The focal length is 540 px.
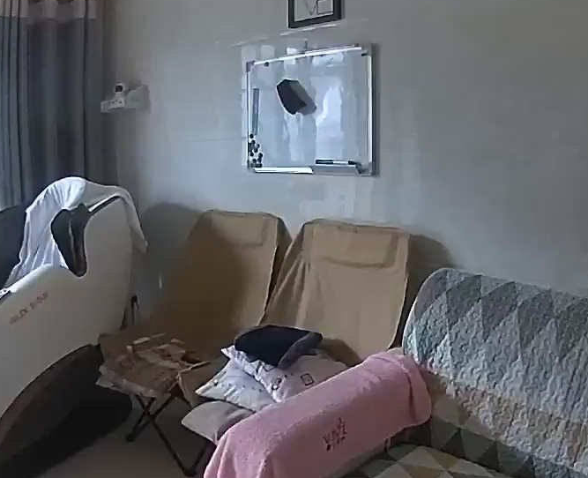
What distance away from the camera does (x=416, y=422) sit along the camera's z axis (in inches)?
53.75

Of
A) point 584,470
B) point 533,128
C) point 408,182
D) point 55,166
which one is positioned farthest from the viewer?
point 55,166

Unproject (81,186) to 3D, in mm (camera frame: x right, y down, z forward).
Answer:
(-900, -248, 2196)

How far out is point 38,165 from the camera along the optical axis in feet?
8.40

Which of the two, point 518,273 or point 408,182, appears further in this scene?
point 408,182

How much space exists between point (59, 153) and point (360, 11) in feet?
5.71

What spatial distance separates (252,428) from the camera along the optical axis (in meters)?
1.09

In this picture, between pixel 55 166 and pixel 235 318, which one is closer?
pixel 235 318

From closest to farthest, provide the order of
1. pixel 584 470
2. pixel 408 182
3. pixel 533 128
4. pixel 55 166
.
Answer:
1. pixel 584 470
2. pixel 533 128
3. pixel 408 182
4. pixel 55 166

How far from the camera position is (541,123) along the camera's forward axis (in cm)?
135.5

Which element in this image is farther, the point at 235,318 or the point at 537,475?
the point at 235,318

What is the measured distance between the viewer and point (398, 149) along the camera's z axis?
1685 mm

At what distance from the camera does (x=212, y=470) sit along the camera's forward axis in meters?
1.11

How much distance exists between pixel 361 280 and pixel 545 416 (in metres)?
0.73

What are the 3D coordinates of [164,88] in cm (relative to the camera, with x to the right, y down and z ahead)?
(-61.2, -73.3, 248.9)

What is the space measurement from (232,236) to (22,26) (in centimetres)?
156.3

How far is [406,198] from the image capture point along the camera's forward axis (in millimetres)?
1685

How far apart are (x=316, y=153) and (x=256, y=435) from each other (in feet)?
3.65

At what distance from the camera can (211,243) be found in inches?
89.34

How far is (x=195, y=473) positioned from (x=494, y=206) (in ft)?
4.53

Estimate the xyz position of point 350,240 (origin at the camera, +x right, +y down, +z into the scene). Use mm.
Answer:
(184, 3, 1781)

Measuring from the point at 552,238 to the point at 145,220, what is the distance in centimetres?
199.4

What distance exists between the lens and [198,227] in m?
2.33
